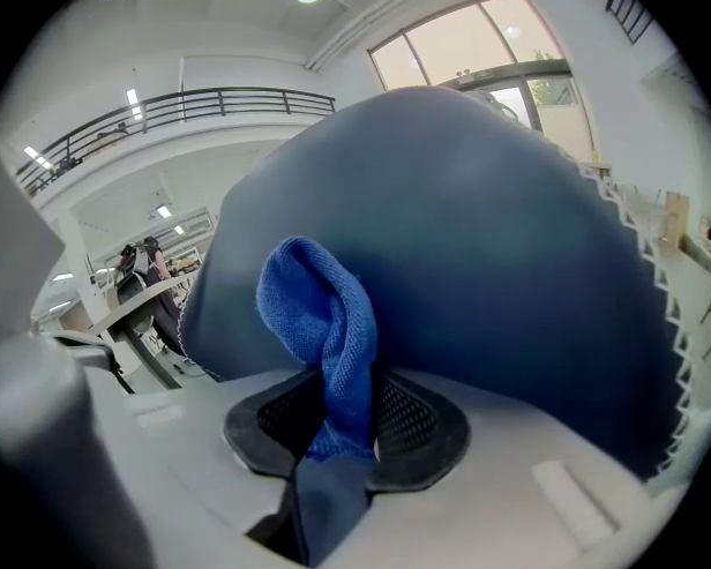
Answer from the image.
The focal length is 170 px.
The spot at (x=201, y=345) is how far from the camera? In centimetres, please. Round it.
20 centimetres
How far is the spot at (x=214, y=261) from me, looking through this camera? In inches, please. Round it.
7 inches
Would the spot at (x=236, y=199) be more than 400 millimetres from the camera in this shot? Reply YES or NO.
NO
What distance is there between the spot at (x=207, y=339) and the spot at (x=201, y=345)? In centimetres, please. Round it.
2 centimetres
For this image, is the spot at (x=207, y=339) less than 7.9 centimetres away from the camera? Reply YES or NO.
NO
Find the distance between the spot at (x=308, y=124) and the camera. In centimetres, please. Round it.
255 centimetres
